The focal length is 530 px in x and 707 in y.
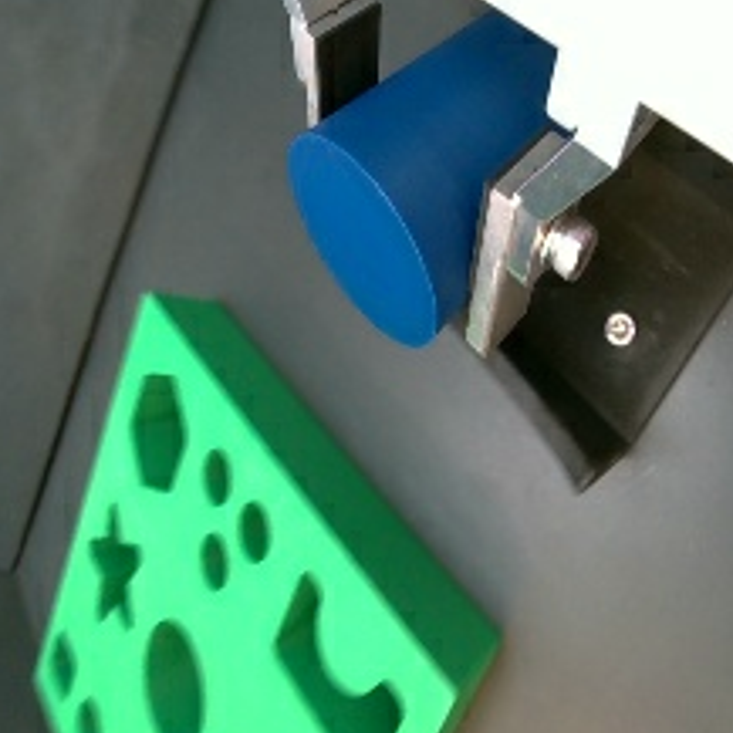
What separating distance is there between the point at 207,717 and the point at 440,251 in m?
0.233

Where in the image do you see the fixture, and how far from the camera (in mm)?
(650, 298), 195 mm

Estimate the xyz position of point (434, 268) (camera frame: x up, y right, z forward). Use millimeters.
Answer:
(17, 15, 120)

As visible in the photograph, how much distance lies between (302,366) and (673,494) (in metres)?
0.188

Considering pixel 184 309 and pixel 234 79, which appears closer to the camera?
pixel 184 309

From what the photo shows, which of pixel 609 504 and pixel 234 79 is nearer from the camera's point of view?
pixel 609 504

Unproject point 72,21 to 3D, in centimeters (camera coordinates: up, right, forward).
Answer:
(16.8, -19.1, 34.0)

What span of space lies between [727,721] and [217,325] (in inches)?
10.91

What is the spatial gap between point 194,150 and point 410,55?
169mm

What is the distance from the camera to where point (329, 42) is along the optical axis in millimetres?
136

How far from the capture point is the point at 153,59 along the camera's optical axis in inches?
13.91

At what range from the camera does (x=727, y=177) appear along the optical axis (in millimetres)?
176

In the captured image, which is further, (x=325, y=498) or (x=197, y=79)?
(x=197, y=79)

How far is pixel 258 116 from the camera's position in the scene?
324mm

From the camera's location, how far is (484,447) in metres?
0.240

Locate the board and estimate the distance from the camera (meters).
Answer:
[228,586], 0.262 meters

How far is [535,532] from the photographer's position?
226 millimetres

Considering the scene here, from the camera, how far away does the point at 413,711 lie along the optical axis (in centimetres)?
20.3

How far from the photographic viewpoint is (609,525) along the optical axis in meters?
0.210
